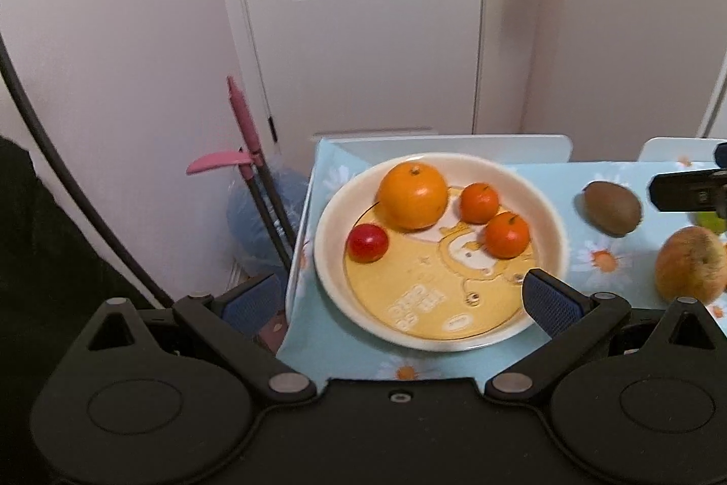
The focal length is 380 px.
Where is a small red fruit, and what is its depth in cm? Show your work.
Location: (368, 243)
Edges: (346, 243), (388, 243)
Span in the image = 388 - 346 = 42 px
True span: about 3.4 cm
Distance from the camera = focal length * true span / span in the image = 380 * 3.4 / 42 = 30.8 cm
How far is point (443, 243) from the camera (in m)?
0.324
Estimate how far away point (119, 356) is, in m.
0.057
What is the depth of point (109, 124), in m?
0.556
